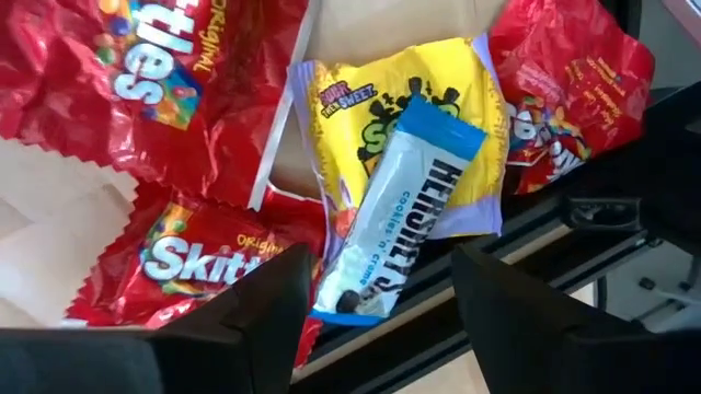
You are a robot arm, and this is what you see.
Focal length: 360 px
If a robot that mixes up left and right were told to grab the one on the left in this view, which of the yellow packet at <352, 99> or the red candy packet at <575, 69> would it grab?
The red candy packet.
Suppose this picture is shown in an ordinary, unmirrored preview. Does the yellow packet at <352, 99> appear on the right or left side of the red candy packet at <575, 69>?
Left.
